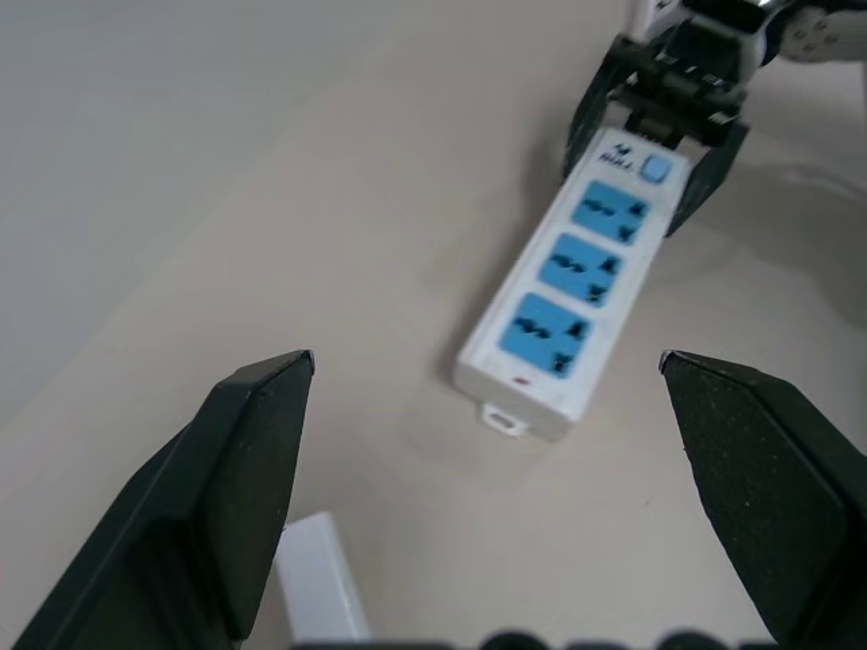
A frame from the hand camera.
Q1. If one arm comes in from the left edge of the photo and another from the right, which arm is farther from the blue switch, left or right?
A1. left

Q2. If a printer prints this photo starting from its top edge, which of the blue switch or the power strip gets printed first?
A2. the blue switch

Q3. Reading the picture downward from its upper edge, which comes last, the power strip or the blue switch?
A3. the power strip

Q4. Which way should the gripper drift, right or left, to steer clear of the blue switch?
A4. left

